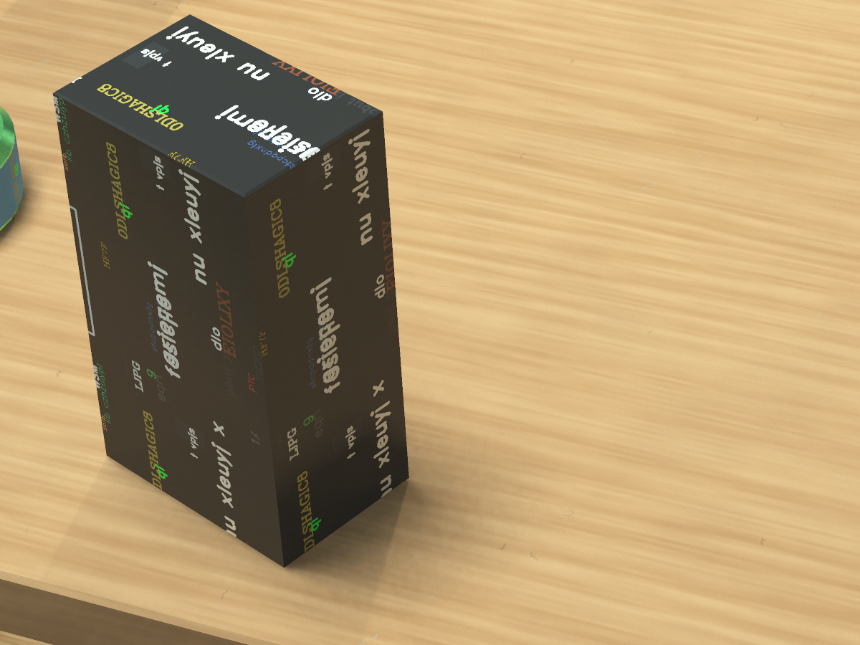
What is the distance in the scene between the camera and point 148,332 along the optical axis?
3.564 ft

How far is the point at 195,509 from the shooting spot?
1124 mm

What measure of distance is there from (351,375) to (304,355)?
2.9 cm

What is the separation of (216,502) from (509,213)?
210mm

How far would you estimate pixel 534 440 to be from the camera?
114.7cm

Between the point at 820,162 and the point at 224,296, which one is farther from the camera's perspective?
the point at 820,162

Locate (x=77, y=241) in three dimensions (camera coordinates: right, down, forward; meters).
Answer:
(-0.121, -0.028, 1.090)

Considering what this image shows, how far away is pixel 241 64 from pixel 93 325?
114mm

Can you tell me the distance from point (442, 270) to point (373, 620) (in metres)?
0.196

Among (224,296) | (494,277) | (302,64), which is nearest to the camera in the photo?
(224,296)

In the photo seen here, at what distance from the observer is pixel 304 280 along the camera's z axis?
41.00 inches

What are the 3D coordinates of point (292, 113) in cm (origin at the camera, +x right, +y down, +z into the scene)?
(-4.5, -6.8, 103.6)

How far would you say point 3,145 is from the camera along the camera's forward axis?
125.3 centimetres

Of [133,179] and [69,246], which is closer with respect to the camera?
[133,179]

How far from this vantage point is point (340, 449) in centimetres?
109.5

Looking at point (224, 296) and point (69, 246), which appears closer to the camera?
point (224, 296)

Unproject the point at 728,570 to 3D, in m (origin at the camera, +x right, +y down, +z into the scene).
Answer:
(0.102, 0.085, 1.088)

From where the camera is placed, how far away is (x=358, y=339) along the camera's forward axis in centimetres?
107.7

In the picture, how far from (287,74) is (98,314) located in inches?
4.57

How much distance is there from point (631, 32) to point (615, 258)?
6.30 inches

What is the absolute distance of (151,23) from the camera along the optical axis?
54.35 inches

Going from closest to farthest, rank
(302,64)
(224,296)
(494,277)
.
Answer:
(224,296) → (494,277) → (302,64)

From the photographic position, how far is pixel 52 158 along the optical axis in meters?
1.303
